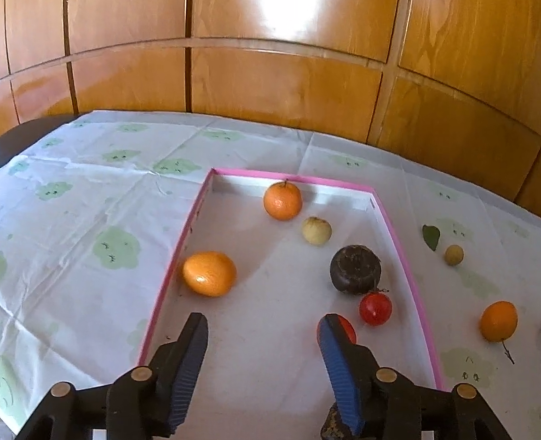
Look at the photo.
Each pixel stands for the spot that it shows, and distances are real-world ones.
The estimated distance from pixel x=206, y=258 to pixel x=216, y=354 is 2.7 inches.
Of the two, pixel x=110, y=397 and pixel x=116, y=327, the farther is pixel x=116, y=327.
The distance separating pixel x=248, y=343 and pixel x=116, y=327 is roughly 4.0 inches.
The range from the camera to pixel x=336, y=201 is 12.7 inches.
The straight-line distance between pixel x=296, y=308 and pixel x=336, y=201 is 6.1 inches.
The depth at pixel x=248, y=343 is 7.2 inches.
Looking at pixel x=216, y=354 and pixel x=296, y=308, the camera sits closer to pixel x=216, y=354.
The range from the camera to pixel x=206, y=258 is 7.8 inches.
